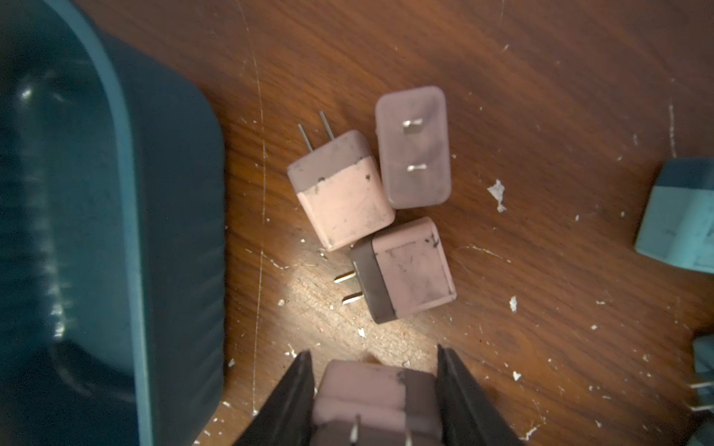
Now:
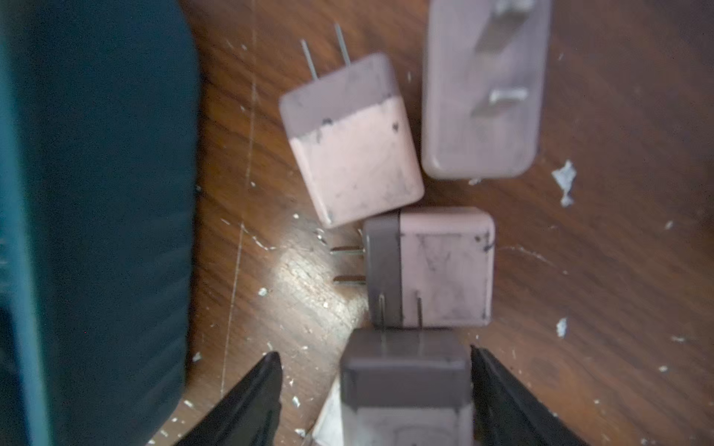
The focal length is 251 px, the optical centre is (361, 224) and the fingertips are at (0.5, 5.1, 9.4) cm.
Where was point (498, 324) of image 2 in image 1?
[465, 307]
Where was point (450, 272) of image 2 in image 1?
[416, 269]
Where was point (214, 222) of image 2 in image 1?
[239, 251]
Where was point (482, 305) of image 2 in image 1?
[446, 284]
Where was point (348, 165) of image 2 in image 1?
[339, 206]
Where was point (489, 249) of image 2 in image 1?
[437, 245]
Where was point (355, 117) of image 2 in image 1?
[340, 174]
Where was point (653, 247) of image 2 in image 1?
[569, 235]
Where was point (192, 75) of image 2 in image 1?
[220, 148]
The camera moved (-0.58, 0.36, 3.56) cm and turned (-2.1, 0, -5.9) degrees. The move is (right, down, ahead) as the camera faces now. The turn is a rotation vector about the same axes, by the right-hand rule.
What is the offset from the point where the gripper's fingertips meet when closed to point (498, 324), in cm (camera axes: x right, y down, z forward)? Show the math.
Same point in image 1: (465, 307)
Lens distortion: small
Without the rotation = (465, 307) rotated by (2.1, 0, 5.9) degrees = (455, 307)
Parallax in x = 455 − 498 = -43 px
Pixels from centre = 455 − 361 = 94 px
Depth = (focal length × move right − pixels from centre × move ahead) / parallax = (251 × (-0.58) − 94 × 3.56) / (-43) = (-145.58 − 334.64) / (-43) = -480.22 / (-43) = 11.2 cm
Right of the camera ≈ 6.1 cm
Down from the camera ≈ 4.2 cm
Offset = (right, down, depth) − fingertips = (6.1, 4.2, 11.2) − (0.5, 5.1, 9.4) = (5.6, -0.9, 1.8) cm
Between the fingers? no
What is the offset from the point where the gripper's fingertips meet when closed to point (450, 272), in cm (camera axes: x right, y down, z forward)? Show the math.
Same point in image 1: (416, 269)
Lens distortion: small
Without the rotation = (416, 269) rotated by (2.1, 0, 5.9) degrees = (411, 265)
Parallax in x = 411 − 450 = -39 px
Pixels from centre = 411 − 361 = 50 px
Depth = (focal length × move right − pixels from centre × move ahead) / parallax = (251 × (-0.58) − 50 × 3.56) / (-39) = (-145.58 − 178) / (-39) = -323.58 / (-39) = 8.3 cm
Right of the camera = (x − centre x) × depth / focal length = (450 − 361) × 8.3 / 251 = 2.9 cm
Down from the camera = (y − centre y) × depth / focal length = (272 − 224) × 8.3 / 251 = 1.6 cm
Offset = (right, down, depth) − fingertips = (2.9, 1.6, 8.3) − (0.5, 5.1, 9.4) = (2.4, -3.5, -1.1) cm
Between the fingers? no
